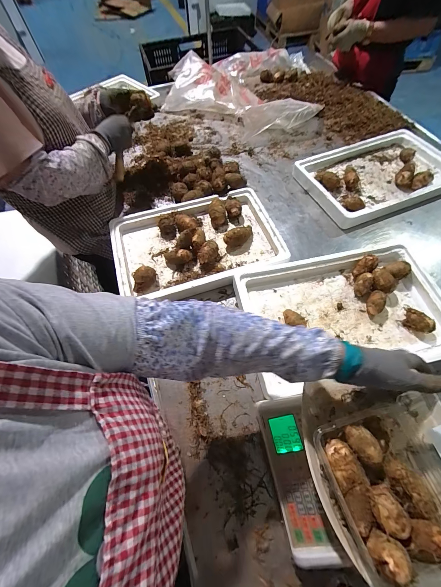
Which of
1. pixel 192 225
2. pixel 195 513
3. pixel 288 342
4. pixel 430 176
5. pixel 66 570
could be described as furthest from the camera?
pixel 430 176

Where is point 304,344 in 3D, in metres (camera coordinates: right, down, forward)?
(0.113, 0.069, 0.337)

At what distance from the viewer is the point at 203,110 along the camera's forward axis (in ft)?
3.536

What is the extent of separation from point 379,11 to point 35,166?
1.569 meters

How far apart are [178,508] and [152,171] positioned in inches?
36.85

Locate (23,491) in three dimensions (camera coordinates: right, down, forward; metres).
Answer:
(-0.114, 0.115, 0.145)

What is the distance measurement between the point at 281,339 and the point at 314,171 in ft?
2.486

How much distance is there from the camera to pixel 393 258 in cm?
64.8

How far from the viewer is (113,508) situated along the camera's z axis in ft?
0.582

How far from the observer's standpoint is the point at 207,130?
105.6 centimetres

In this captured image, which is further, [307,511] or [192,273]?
[192,273]

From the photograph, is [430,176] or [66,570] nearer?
[66,570]

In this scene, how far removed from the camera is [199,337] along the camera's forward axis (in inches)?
12.78

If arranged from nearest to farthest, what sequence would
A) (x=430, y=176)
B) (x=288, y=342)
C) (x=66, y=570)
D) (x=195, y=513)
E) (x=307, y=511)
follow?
1. (x=66, y=570)
2. (x=288, y=342)
3. (x=307, y=511)
4. (x=195, y=513)
5. (x=430, y=176)

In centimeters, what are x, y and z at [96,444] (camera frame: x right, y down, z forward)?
(-9.3, 11.4, 18.8)

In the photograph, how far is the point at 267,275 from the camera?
24.25 inches

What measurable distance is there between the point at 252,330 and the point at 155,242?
0.491 m

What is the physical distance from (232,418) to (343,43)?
1.563 metres

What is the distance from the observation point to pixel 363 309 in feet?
1.972

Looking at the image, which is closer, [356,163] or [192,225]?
[192,225]

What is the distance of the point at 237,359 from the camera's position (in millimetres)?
338

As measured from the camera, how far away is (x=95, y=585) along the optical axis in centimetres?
15.7

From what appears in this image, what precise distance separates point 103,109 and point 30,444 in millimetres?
956
